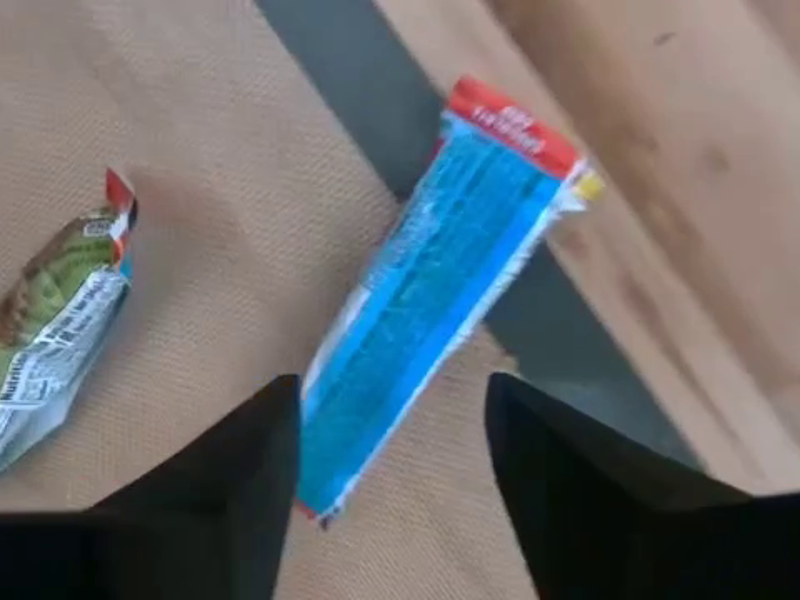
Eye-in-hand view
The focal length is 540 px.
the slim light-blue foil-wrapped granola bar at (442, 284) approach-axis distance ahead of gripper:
3 centimeters
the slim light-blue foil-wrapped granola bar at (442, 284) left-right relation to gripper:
right
